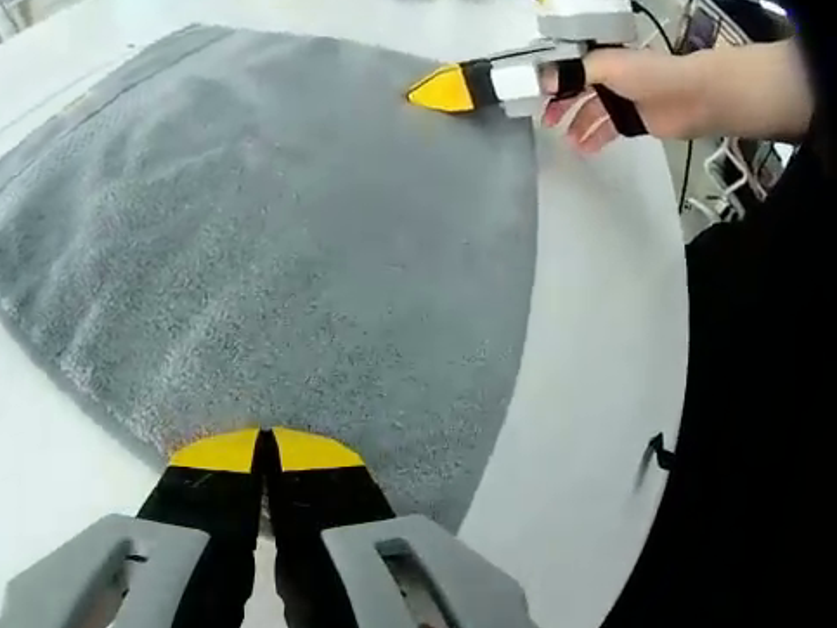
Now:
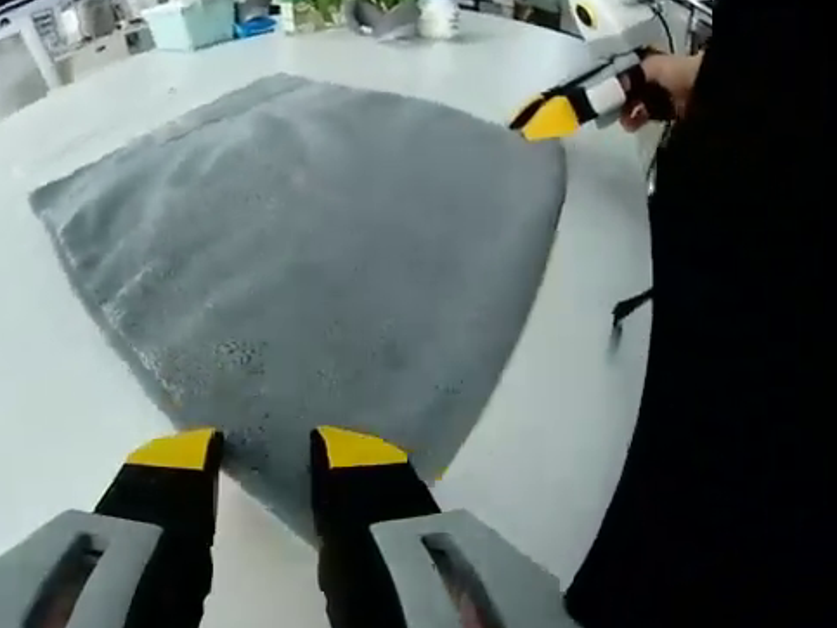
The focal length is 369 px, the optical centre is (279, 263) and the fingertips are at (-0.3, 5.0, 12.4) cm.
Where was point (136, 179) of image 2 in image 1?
[54, 174]
